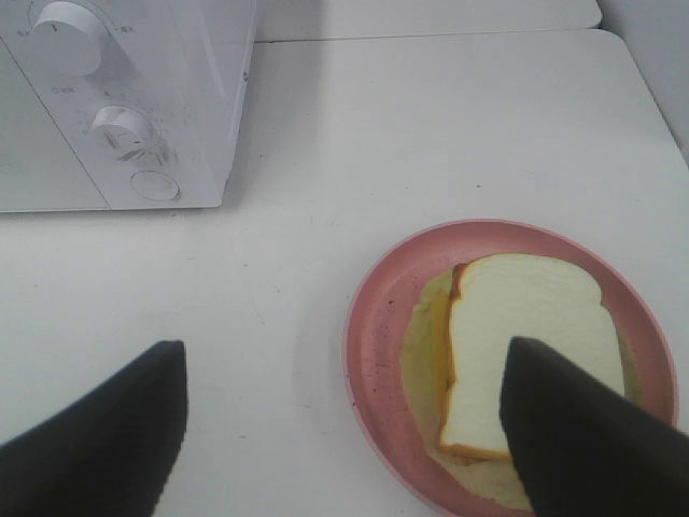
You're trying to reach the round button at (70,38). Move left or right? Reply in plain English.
Left, that's it.
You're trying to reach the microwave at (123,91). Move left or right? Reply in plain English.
Left, that's it.
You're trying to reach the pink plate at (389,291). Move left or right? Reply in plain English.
Right, that's it.
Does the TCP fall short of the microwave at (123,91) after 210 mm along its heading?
Yes
